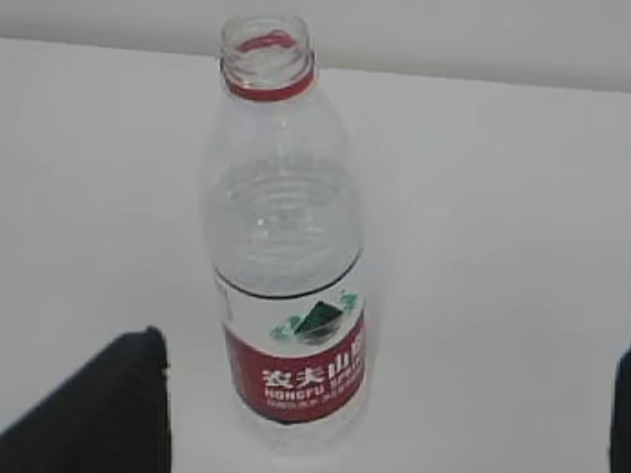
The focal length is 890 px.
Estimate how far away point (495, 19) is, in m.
0.611
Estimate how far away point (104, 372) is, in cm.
10.2
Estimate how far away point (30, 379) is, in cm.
45.1
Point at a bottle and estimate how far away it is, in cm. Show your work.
Pixel: (282, 197)
Edges: (206, 239), (360, 227)
Apparent size = sqrt((360 - 206)**2 + (239 - 227)**2) = 154 px
True size ~ 5.8 cm
Distance from the camera = focal length * true size / apparent size = 890 * 5.8 / 154 = 33.5 cm
